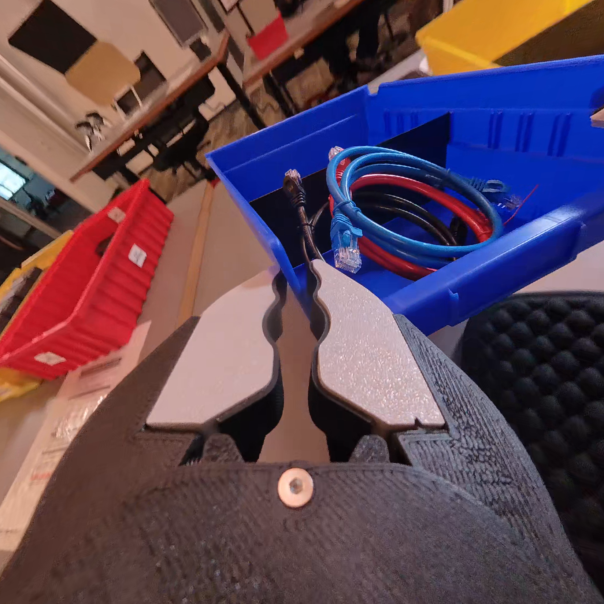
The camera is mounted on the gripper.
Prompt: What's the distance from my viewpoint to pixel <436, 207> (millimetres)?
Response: 259 millimetres

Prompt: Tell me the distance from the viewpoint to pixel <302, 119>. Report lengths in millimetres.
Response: 329 millimetres

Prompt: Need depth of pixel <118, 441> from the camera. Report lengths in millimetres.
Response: 61 millimetres

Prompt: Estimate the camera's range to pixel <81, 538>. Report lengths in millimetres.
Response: 46 millimetres

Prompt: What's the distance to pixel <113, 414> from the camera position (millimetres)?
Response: 66 millimetres

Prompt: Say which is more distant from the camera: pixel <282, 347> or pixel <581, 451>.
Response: pixel <282, 347>

